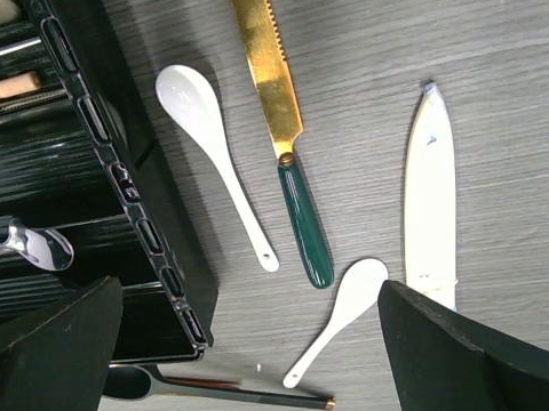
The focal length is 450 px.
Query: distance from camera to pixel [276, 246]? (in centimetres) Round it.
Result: It's roughly 25 cm from the lens.
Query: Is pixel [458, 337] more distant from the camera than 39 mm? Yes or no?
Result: Yes
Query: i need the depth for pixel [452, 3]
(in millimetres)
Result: 183 mm from the camera.
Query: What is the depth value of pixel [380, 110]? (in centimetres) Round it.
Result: Looks like 21 cm.
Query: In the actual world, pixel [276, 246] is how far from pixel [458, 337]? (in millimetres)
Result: approx 165 mm
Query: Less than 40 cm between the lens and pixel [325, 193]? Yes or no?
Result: Yes
